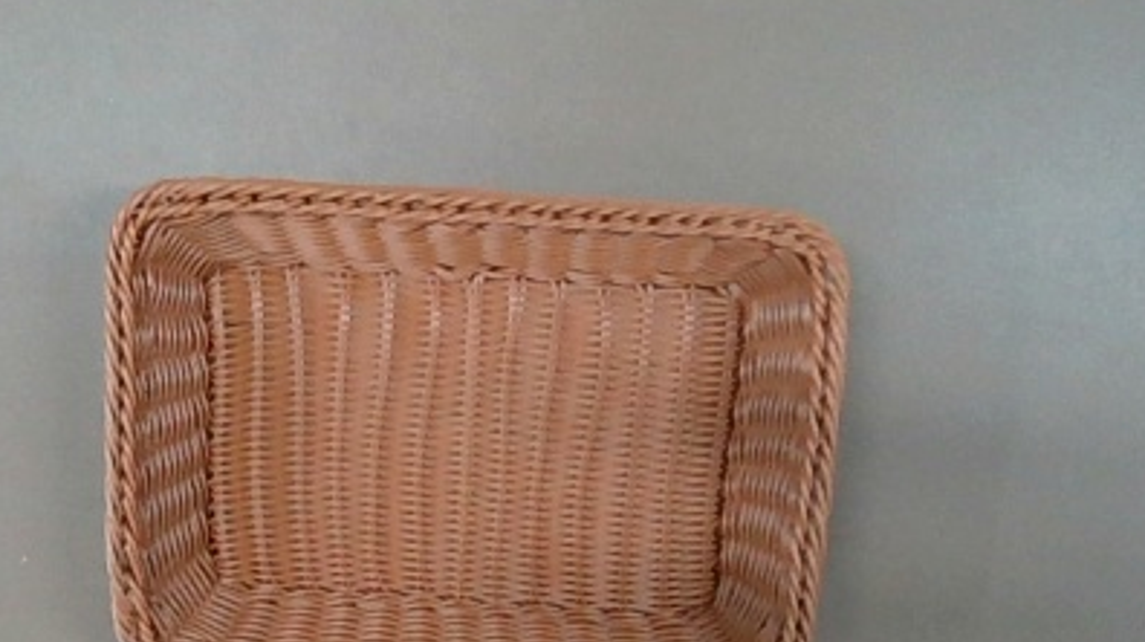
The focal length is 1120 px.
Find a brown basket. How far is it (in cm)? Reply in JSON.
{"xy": [452, 446], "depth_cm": 59.3}
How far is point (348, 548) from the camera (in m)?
0.607
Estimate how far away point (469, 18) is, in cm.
55.6
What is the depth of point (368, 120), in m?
0.567
